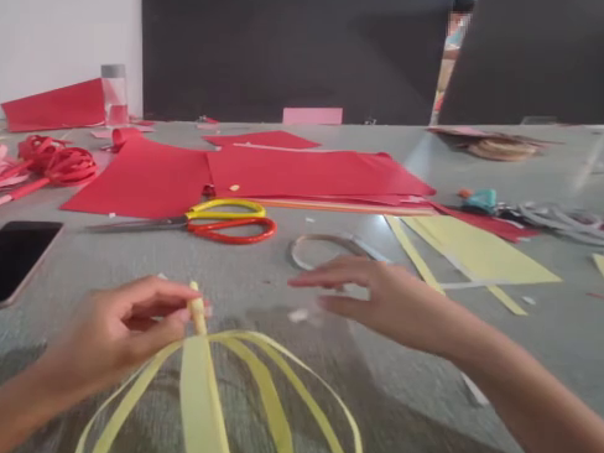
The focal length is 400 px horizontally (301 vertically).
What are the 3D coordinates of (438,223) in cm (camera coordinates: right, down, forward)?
(17.2, -1.2, 60.1)

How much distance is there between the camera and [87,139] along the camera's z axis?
74.3 centimetres

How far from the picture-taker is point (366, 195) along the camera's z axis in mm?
634

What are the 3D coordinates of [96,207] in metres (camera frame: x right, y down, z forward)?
(-0.281, -0.028, 0.506)

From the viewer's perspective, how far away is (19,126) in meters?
0.81

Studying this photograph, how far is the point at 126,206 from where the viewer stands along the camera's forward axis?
0.52 meters

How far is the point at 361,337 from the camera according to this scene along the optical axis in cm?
39.4

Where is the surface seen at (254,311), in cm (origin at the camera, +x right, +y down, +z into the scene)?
(-4.6, 10.1, 39.7)

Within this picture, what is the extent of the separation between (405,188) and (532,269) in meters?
0.20

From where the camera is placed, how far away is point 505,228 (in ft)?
2.00

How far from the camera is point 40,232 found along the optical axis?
0.43 m

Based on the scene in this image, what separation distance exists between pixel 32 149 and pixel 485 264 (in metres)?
0.65

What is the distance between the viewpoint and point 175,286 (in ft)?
0.94

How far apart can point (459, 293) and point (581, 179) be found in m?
0.47

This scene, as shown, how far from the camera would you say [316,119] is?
103.9 cm

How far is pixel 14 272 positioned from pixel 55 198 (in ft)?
0.63
